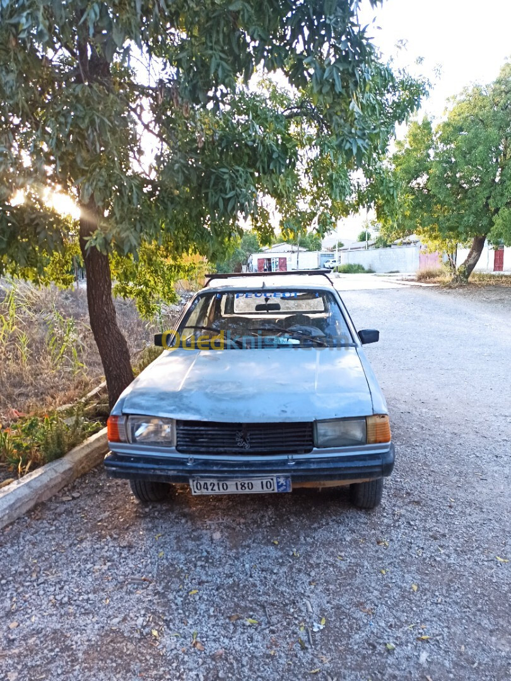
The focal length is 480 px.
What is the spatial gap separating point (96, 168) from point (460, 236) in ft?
62.2

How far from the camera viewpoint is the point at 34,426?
4.10 meters

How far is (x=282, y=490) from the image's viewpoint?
9.30 feet

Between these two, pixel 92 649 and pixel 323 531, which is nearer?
pixel 92 649

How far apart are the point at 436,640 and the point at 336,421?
115 cm

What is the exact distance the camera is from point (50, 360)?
663 centimetres

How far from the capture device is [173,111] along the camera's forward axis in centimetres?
352

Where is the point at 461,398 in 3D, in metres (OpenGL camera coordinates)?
(2.52, -0.71, -5.88)

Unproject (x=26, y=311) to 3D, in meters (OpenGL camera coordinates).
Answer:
(-3.55, 0.44, -7.45)

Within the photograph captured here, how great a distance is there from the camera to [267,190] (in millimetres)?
3859

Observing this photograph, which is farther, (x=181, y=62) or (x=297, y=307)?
(x=297, y=307)

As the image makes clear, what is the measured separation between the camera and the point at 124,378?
4.89 meters

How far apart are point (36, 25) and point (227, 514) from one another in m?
2.98

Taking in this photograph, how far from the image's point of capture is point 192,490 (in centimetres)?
289

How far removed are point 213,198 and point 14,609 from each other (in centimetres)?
261

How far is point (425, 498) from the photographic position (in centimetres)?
347

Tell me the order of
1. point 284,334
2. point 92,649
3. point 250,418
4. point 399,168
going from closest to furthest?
1. point 92,649
2. point 250,418
3. point 284,334
4. point 399,168

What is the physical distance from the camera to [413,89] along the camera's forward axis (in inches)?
255

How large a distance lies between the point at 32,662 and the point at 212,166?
2979 mm

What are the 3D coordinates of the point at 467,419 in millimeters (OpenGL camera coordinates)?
(2255, -837, -5129)

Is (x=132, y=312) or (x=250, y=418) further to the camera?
(x=132, y=312)

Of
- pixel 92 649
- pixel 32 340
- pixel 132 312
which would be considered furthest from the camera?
pixel 132 312

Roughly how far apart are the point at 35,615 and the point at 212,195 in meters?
2.60
